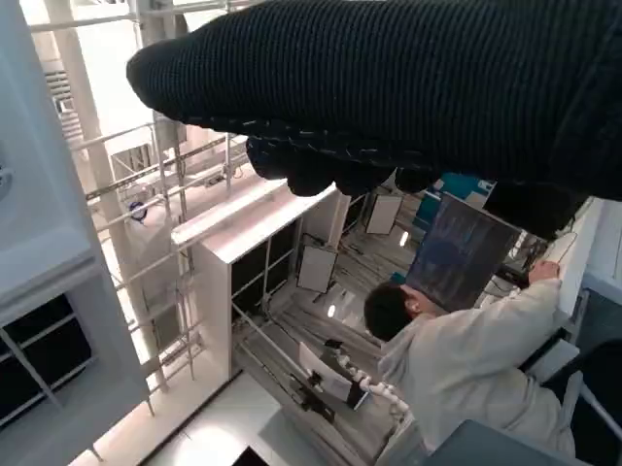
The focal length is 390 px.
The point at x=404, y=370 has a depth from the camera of 1.043 m.
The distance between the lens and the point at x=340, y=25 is 0.064 m.
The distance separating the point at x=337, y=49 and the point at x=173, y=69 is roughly 0.037 m.
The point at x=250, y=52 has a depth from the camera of 0.072 m.
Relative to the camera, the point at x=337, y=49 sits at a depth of 0.064 m.
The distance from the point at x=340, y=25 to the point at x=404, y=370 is 1.088 m.
